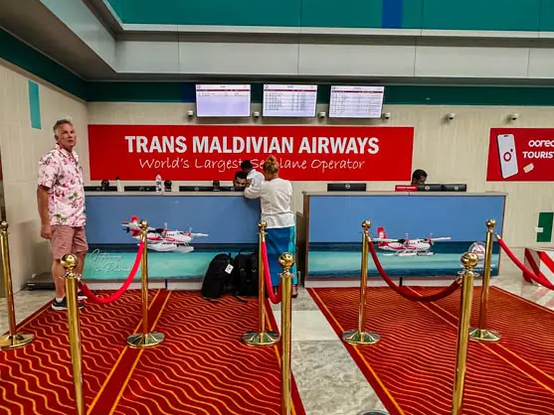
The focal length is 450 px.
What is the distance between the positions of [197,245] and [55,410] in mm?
2873

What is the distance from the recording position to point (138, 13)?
649cm

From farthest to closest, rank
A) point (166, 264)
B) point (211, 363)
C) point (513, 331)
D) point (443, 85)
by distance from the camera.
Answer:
point (443, 85)
point (166, 264)
point (513, 331)
point (211, 363)

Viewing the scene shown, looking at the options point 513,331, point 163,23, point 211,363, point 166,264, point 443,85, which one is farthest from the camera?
point 443,85

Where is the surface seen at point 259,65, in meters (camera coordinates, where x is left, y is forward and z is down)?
(0.31, 6.96, -2.11)

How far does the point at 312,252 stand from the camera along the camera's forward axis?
5524mm

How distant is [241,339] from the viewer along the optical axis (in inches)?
147

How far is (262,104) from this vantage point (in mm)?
7458

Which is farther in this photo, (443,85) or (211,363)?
(443,85)

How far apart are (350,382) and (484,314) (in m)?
1.66

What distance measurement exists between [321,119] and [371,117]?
81cm

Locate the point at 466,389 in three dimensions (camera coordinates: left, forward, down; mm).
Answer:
(-1244, 3002, 1221)

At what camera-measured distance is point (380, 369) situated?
3.23 meters

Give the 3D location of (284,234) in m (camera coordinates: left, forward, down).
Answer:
(-0.06, 4.64, 0.30)

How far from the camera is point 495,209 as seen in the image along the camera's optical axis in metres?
5.72

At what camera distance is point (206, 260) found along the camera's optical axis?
17.5 feet

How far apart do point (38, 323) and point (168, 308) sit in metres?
1.23

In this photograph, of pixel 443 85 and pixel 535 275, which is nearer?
pixel 535 275

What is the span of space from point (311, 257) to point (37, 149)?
366 cm

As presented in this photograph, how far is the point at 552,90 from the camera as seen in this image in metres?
8.00

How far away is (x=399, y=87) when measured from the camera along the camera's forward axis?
778 cm

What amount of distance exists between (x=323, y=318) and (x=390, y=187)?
13.5 feet

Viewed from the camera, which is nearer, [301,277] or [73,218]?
[73,218]
